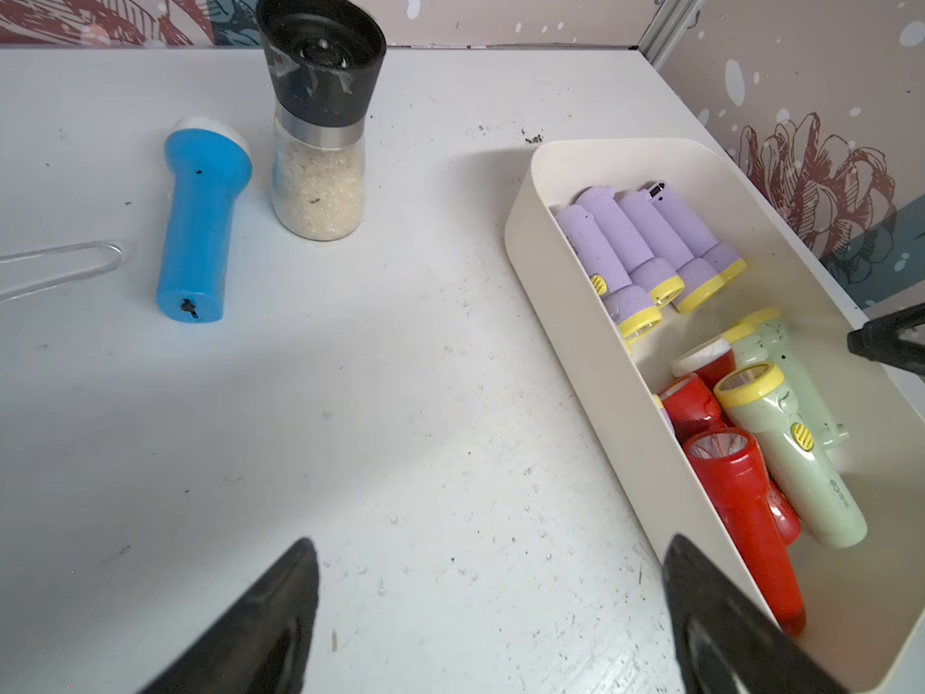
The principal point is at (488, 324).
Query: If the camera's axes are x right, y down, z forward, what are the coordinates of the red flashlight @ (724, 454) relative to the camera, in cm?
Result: (15.1, 8.0, 26.2)
